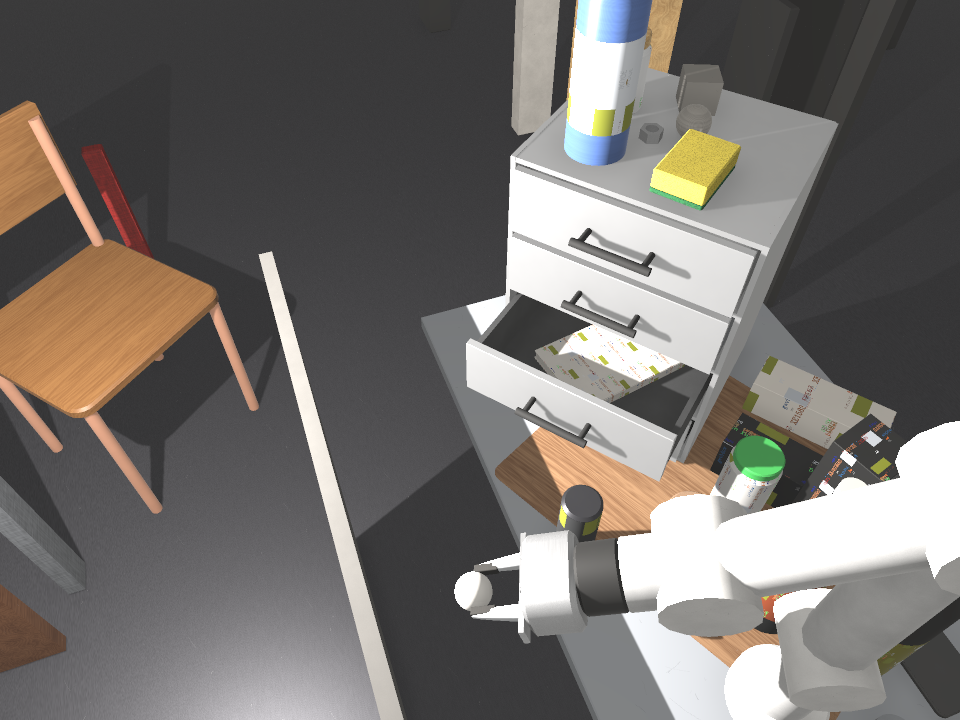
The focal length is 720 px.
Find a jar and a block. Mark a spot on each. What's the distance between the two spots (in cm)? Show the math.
Jar: pixel (751, 473), depth ≈ 92.5 cm
Block: pixel (699, 86), depth ≈ 90.8 cm
Offset across the image ≈ 49.4 cm
Depth offset = 92.5 - 90.8 = 1.7 cm
Straight-line distance = √(offset across the image² + depth offset²) = √(49.4² + 1.7²) = 49.4 cm
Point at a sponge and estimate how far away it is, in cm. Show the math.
Position in the image: (694, 169)
Opposite edges: (664, 157), (724, 179)
Apparent size = √((724 - 664)² + (179 - 157)²) = 64 px
Physical size ≈ 7.2 cm
Depth = focal length · physical size / apparent size = 720 · 7.2 / 64 = 81.0 cm
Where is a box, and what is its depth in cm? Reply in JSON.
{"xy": [809, 403], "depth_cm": 109.1}
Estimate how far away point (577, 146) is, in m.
0.860
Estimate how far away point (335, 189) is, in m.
2.768
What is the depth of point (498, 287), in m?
2.423
